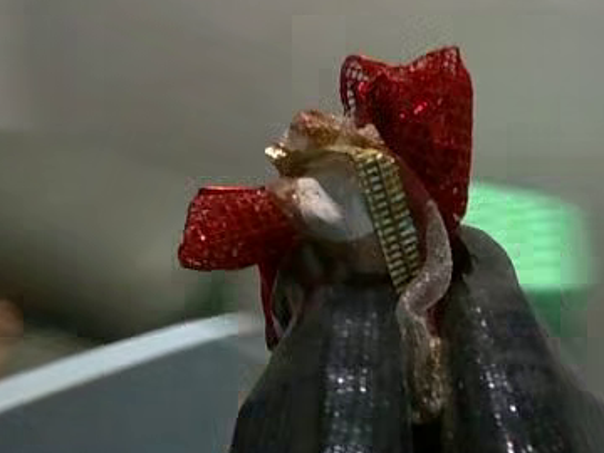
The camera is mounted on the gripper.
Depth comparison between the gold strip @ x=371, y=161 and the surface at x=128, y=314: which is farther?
The surface at x=128, y=314
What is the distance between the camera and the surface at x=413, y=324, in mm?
72 mm
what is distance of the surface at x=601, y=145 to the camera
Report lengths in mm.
916 mm
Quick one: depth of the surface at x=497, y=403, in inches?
2.4 in
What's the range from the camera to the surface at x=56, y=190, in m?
0.906 m
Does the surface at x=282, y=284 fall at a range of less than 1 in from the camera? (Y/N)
N
